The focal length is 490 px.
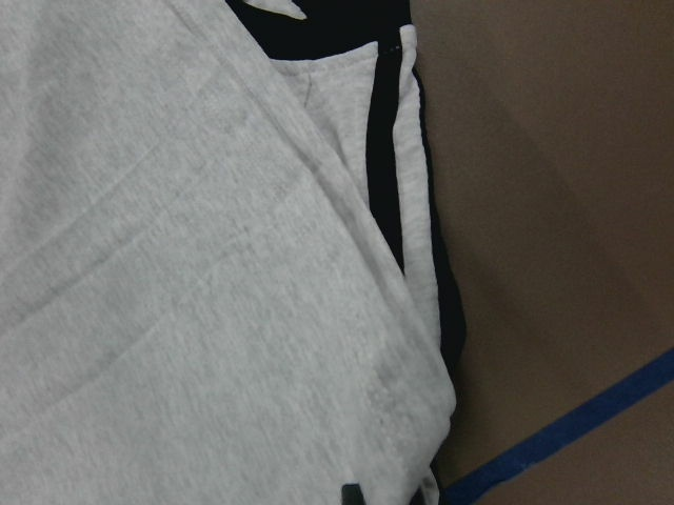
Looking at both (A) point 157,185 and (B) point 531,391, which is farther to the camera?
(A) point 157,185

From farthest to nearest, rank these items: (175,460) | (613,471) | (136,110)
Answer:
(136,110) > (175,460) > (613,471)

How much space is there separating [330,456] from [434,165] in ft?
0.41

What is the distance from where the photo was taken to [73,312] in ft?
0.73

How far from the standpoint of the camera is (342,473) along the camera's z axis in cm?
18.1

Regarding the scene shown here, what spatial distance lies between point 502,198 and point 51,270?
0.674 feet

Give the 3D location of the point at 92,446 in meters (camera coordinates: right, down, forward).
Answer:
(-0.108, 0.086, 0.214)

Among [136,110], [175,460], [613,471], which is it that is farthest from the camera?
[136,110]

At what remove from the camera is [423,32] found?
0.21 m

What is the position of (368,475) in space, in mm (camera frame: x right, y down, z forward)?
(11, 81, 176)

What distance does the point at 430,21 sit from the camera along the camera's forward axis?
21.3 cm

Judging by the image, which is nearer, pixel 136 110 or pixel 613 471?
pixel 613 471

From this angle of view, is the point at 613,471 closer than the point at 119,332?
Yes

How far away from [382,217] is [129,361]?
0.421 feet

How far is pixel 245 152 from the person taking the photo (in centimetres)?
21.5

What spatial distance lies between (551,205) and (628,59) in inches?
2.64

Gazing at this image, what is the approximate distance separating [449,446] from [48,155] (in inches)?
8.85

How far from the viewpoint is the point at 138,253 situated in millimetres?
220

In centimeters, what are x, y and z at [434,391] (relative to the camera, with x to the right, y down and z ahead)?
(3.5, 5.1, 17.7)

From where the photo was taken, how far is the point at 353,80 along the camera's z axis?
215mm

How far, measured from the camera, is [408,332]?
18.6 cm

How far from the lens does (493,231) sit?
19.9 cm
